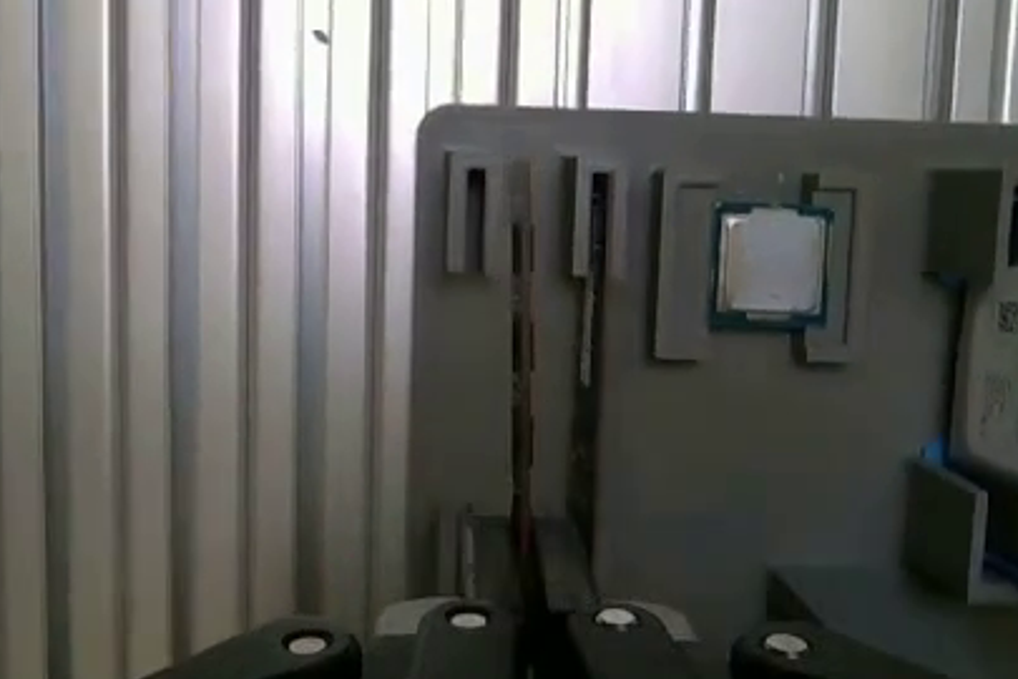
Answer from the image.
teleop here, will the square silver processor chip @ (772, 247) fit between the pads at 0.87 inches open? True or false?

False.

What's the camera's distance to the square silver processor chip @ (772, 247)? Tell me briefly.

Estimated at 11.6 inches.

